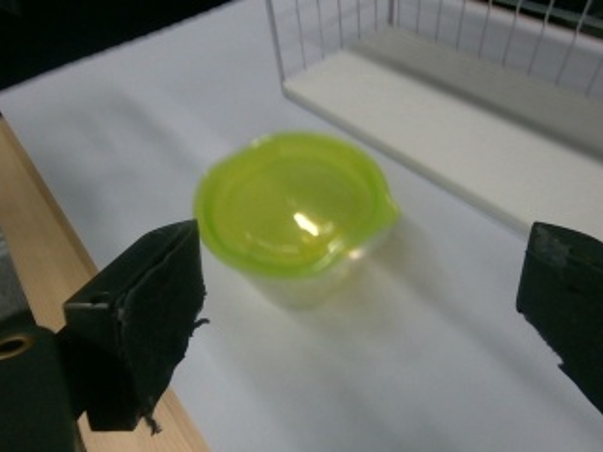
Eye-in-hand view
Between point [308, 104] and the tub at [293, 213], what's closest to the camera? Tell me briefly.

Going with the tub at [293, 213].

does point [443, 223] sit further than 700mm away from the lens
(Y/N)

N

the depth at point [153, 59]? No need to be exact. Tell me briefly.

472mm from the camera.

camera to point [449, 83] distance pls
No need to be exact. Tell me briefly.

About 356mm.

